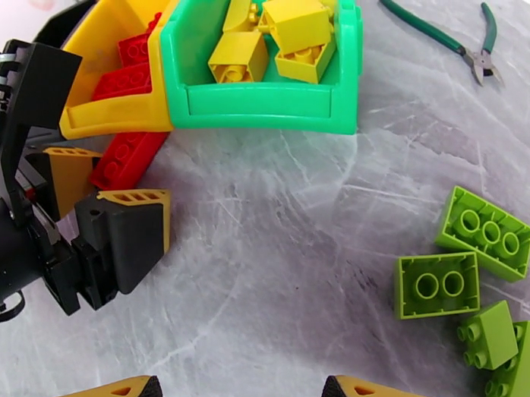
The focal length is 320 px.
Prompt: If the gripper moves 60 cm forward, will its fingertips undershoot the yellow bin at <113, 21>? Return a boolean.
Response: False

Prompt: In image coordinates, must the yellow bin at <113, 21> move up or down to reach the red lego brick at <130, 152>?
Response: Down

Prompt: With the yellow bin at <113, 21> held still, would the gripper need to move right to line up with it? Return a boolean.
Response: False

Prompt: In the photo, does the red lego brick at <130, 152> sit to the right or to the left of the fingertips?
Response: Left

